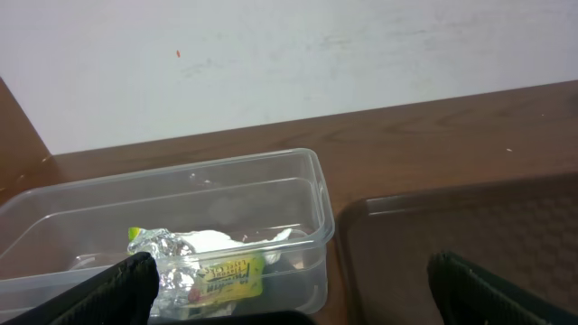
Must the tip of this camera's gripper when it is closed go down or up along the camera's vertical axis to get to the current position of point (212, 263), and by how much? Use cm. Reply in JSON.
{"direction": "down", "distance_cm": 4.5}

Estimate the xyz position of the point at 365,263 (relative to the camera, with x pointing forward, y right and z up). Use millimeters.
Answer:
(287, 72, -98)

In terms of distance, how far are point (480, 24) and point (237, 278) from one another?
1.987 ft

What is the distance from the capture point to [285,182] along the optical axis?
0.329 metres

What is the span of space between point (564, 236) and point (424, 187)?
0.138 metres

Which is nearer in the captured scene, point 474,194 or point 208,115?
point 474,194

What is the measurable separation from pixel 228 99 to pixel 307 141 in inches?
7.56

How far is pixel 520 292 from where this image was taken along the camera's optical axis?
6.5cm

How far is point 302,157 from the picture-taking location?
307 mm

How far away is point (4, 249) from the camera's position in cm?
28.2

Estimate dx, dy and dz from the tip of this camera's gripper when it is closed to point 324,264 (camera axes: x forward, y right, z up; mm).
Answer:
(139, 27, -47)

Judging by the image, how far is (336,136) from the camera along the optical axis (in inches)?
20.67

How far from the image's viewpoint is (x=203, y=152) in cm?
54.9

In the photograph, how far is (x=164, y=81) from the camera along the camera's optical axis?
22.54 inches

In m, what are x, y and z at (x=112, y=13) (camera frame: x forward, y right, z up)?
(0.513, -0.317, 0.263)

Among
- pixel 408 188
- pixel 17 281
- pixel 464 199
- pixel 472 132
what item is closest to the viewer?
pixel 17 281

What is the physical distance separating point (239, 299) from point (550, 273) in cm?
26.8

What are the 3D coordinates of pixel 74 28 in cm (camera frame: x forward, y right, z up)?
(52.3, -39.1, 24.2)

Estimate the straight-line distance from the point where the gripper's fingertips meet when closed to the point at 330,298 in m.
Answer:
0.194

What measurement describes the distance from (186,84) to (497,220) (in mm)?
546

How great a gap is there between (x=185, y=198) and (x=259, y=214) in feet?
0.288

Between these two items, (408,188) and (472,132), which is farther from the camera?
(472,132)

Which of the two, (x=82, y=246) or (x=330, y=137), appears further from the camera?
(x=330, y=137)

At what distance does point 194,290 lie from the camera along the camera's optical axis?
0.246m

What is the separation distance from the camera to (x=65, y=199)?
32.8 centimetres

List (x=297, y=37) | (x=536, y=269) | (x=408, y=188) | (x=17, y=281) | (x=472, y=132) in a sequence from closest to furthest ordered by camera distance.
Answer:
(x=17, y=281)
(x=536, y=269)
(x=408, y=188)
(x=472, y=132)
(x=297, y=37)

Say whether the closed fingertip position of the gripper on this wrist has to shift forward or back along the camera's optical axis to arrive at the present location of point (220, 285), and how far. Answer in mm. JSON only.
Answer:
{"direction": "forward", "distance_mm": 148}
